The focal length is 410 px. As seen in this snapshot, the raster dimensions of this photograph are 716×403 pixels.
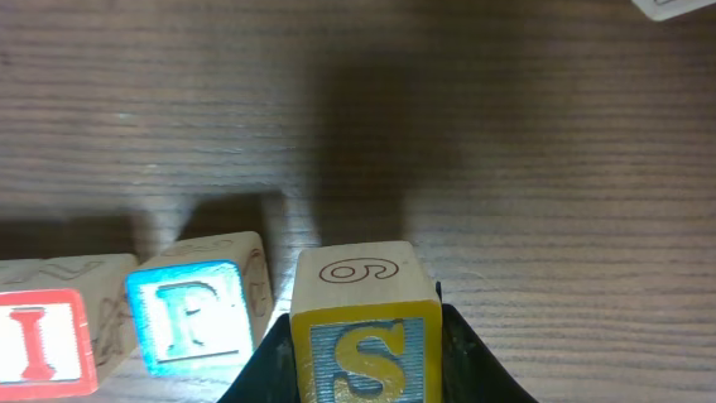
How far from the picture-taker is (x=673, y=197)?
13.6 cm

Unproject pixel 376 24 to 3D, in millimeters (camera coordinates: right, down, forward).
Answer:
(6, -54, 124)

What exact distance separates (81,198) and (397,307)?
111 millimetres

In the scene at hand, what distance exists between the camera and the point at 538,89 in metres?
0.129

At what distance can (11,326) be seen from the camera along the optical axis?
106 millimetres

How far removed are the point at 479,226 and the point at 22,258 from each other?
15.2 cm

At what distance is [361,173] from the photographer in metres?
0.132

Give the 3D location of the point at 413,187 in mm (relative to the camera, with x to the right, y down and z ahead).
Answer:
(18, -5, 133)

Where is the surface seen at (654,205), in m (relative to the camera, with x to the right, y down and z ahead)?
(0.099, 0.001, 0.136)

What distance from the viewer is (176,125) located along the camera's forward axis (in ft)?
0.420

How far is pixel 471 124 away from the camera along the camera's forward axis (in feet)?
0.427

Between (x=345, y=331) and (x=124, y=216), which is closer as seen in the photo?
(x=345, y=331)

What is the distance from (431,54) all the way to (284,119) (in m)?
0.050

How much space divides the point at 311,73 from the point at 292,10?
0.76 inches

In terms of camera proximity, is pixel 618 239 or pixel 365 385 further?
pixel 618 239

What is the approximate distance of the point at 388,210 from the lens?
5.28 inches

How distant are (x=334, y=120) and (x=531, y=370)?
111mm

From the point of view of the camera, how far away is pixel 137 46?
0.124 metres

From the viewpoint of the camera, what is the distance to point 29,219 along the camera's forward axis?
132mm

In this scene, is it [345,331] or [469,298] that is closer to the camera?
[345,331]

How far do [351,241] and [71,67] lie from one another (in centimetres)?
10.2
